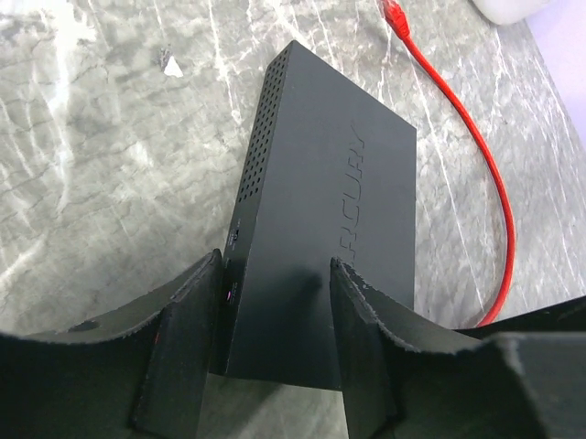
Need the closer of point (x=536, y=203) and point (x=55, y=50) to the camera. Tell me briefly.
Point (x=55, y=50) is nearer.
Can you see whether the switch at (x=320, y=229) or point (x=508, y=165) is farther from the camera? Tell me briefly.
Point (x=508, y=165) is farther.
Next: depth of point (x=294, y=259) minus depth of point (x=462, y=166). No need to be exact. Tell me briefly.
Roughly -158 millimetres.
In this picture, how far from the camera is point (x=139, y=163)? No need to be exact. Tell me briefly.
145 millimetres from the camera.
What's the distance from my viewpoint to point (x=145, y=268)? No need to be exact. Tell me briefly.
The depth is 137 millimetres.
